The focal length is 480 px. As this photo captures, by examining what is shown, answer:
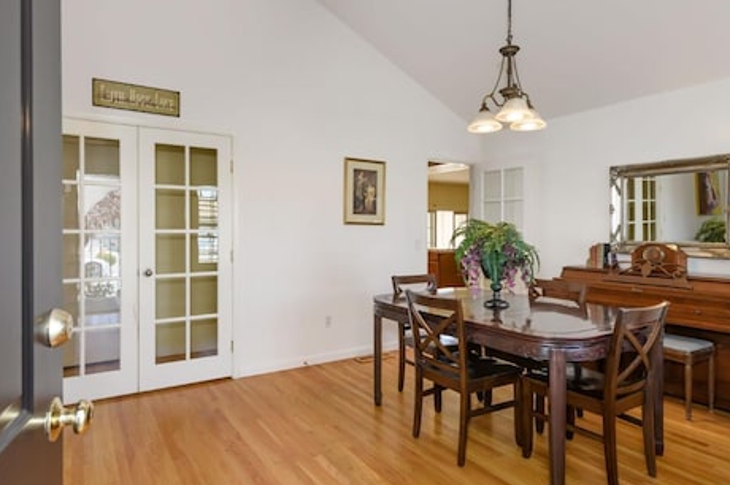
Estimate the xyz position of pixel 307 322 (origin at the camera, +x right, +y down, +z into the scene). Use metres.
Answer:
(-0.51, 0.71, 4.41)

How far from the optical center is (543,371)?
2.72m

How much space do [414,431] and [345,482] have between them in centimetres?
61

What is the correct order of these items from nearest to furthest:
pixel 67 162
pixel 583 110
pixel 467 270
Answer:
pixel 467 270 → pixel 67 162 → pixel 583 110

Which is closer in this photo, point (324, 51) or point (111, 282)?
point (111, 282)

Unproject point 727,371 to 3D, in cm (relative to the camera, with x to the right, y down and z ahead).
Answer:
(239, 85, 303)

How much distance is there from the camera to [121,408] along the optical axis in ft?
11.5

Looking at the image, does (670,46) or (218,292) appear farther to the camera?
(218,292)

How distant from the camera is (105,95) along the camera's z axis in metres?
3.53

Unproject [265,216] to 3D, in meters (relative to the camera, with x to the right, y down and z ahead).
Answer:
(-0.83, -0.23, 4.16)

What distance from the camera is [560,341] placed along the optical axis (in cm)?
211

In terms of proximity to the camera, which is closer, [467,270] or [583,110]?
[467,270]

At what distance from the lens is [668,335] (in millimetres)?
3306

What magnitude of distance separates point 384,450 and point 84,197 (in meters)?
2.69

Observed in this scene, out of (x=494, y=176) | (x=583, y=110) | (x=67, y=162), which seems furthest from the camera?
(x=494, y=176)

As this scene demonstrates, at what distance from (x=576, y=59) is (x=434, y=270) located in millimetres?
4959

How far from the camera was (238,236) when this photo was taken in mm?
4045

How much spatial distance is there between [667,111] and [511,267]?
7.02 feet

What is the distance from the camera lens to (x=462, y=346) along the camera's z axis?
8.14ft

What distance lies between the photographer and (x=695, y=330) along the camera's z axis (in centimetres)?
324

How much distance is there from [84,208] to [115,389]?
52.0 inches

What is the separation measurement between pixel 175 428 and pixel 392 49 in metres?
3.64

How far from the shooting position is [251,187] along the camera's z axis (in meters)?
4.08
